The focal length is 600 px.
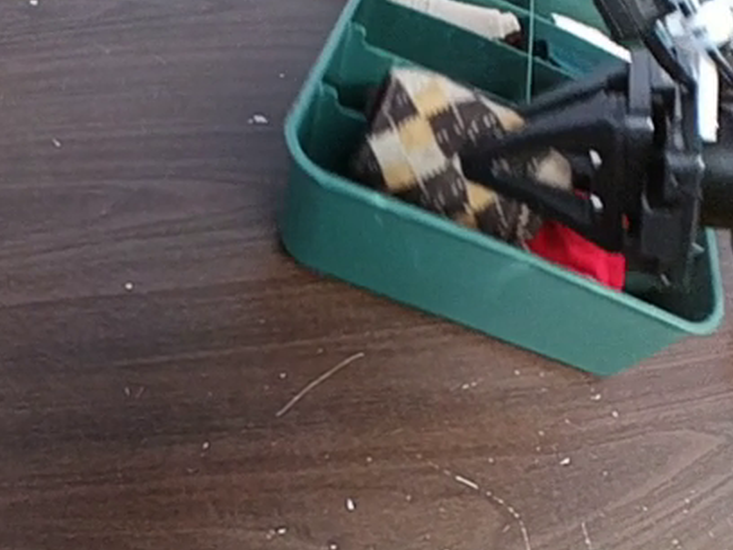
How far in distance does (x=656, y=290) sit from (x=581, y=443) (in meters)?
0.096

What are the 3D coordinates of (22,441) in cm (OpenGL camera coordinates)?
(-15.5, -7.6, -23.7)

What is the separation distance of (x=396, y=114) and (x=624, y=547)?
254 millimetres

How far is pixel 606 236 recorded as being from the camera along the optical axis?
241mm

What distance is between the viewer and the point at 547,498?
292 mm

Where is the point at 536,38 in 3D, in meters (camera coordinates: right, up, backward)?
(0.126, 0.171, -0.408)

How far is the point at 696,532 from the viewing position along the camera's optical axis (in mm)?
303

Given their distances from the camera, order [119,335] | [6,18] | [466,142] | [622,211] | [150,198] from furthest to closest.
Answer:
[6,18]
[150,198]
[119,335]
[466,142]
[622,211]

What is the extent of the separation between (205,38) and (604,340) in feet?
1.086

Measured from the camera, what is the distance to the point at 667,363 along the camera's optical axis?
36.1 centimetres

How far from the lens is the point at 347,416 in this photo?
288mm

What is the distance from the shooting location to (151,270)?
0.299 meters

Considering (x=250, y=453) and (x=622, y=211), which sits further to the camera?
(x=250, y=453)

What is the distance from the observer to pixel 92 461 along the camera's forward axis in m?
0.242

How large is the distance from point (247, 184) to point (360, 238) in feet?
0.317

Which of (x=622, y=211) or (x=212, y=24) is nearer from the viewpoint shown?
(x=622, y=211)

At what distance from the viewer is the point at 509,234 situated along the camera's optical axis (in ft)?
0.921

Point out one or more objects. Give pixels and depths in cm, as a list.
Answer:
- roll (430, 137): 25.5 cm
